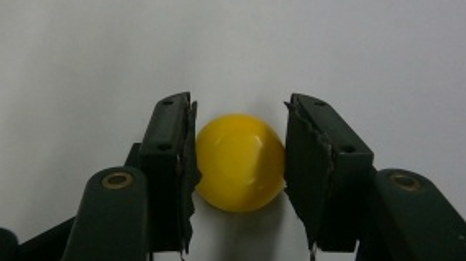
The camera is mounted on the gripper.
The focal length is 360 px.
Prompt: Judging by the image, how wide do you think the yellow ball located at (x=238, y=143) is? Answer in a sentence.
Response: The yellow ball located at (x=238, y=143) is roughly 2.1 cm across.

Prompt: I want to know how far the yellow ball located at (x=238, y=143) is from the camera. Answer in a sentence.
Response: Relative to the camera, the yellow ball located at (x=238, y=143) sits at a depth of 8.9 cm.

